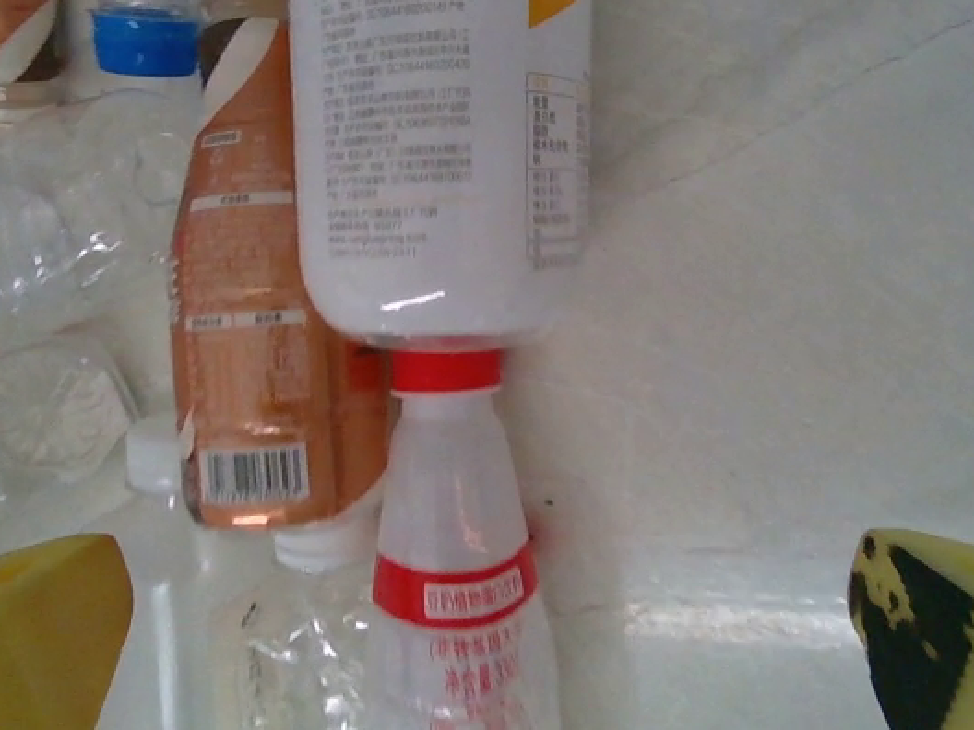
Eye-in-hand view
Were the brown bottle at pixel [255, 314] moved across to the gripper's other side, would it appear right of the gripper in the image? yes
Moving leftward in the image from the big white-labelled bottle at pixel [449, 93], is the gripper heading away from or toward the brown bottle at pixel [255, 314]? toward
